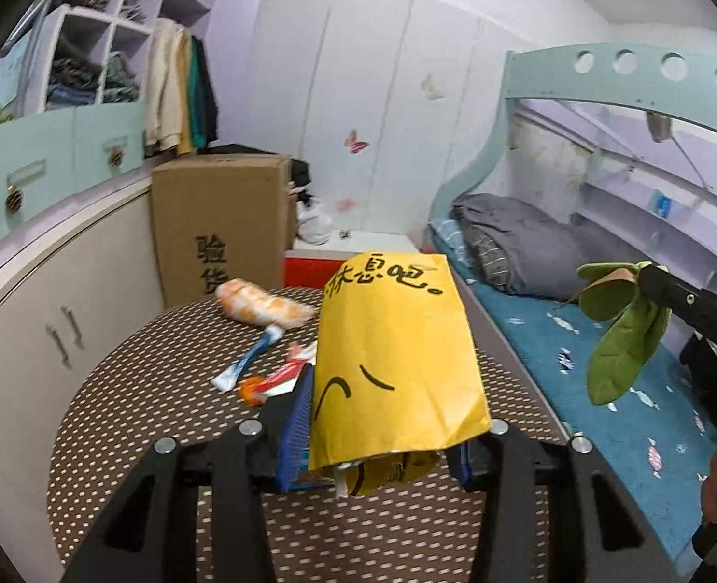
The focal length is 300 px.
So how far away from us is the surface at (208, 88) in this picture?
1. 96 centimeters
2. 142 centimeters
3. 65 centimeters
4. 44 centimeters
1
The surface at (514, 108) — depth?
1. 372 centimeters
2. 222 centimeters
3. 626 centimeters
4. 132 centimeters
4
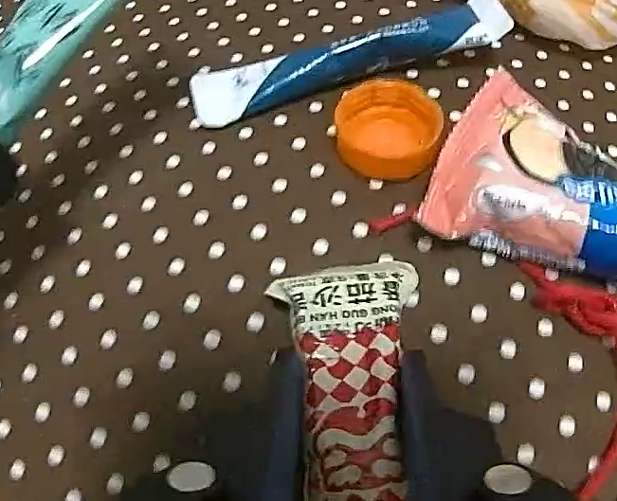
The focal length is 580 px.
So how far away from us is the surface at (41, 246) in this picture?
1. 9 centimeters
2. 16 centimeters
3. 3 centimeters
4. 5 centimeters
2
The surface at (160, 439) — depth?
1. 13 centimeters
2. 24 centimeters
1
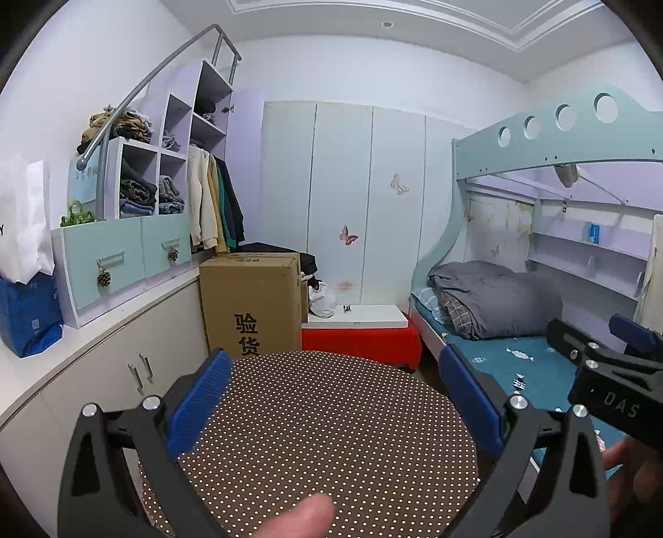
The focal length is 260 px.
So how far away from us is the surface at (381, 167) in this picture?
1. 83 centimeters
2. 164 centimeters
2
The surface at (387, 122) — depth?
1. 312 centimeters
2. 156 centimeters
2
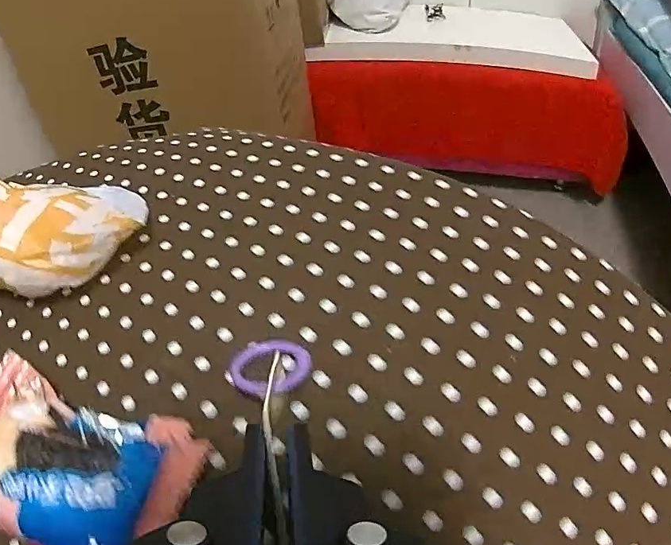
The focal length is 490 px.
So how far away from us is the surface at (653, 239) in this picture?
1. 111 centimeters
2. 212 centimeters
3. 59 centimeters
4. 31 centimeters
1
The surface at (160, 433) — depth?
1. 74 centimeters
2. 23 centimeters
3. 13 centimeters
4. 41 centimeters
3
